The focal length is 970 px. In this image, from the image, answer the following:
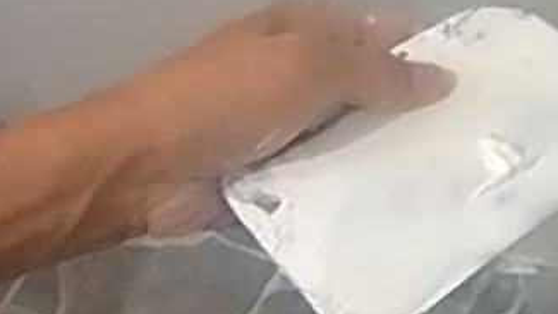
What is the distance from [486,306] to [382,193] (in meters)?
0.46

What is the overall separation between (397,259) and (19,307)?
50.5 centimetres

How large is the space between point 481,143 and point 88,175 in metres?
0.14

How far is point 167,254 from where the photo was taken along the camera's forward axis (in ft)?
2.53

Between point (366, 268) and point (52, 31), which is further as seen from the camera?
point (52, 31)

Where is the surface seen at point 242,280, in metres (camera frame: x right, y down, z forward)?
(-0.027, 0.095, 0.761)

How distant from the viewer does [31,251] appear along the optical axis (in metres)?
0.35

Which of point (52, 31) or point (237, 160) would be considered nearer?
point (237, 160)

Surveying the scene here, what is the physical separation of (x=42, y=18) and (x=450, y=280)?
0.37 meters

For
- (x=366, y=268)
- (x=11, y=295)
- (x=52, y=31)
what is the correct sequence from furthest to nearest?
1. (x=11, y=295)
2. (x=52, y=31)
3. (x=366, y=268)

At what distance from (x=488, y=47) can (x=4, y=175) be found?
0.18 metres

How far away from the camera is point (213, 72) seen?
0.33 m

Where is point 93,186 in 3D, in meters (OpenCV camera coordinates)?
(-0.062, 0.010, 0.334)

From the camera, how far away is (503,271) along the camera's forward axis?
764 millimetres

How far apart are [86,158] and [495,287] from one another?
50.2 cm

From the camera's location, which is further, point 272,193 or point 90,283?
point 90,283

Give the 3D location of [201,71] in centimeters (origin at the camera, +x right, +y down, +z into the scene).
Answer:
(-2.6, -2.9, 32.9)

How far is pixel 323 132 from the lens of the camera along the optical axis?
13.90 inches

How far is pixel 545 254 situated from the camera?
77.4 centimetres

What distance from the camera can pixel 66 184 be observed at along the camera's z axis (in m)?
0.33

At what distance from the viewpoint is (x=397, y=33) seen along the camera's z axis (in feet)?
1.24

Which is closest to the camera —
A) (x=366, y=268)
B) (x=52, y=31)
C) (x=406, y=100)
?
(x=366, y=268)

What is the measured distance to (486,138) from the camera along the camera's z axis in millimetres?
338
